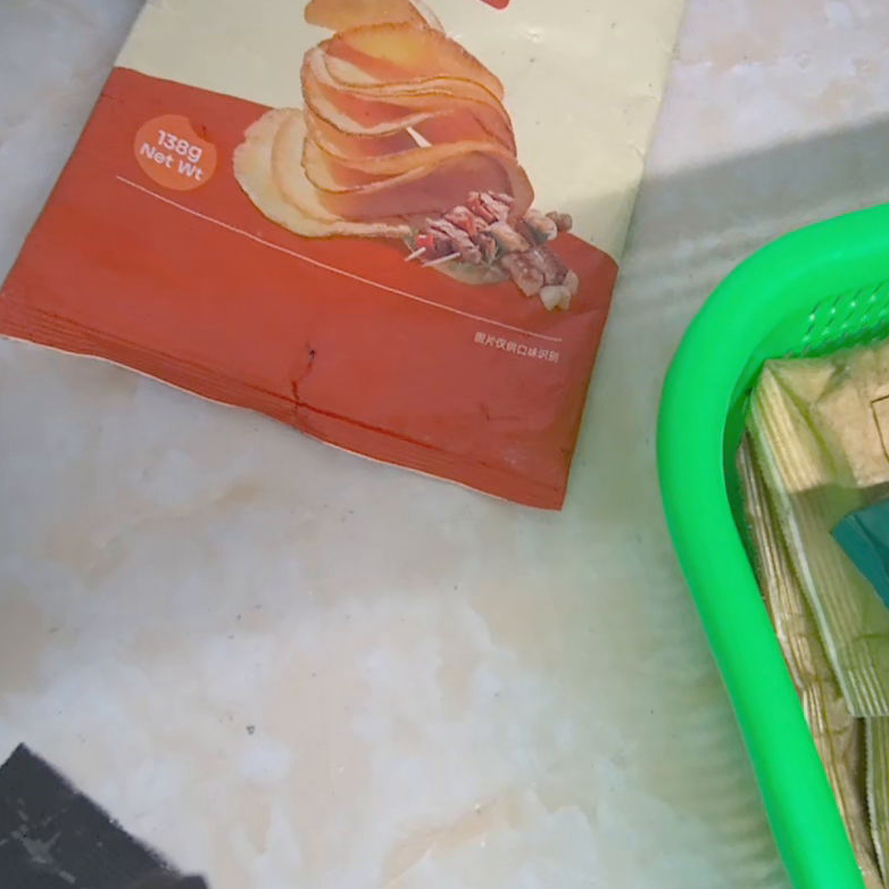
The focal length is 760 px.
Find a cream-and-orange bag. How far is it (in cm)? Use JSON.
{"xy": [331, 226], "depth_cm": 26.8}
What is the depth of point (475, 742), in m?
0.255
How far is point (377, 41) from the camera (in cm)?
28.3
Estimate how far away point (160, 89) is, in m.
0.264
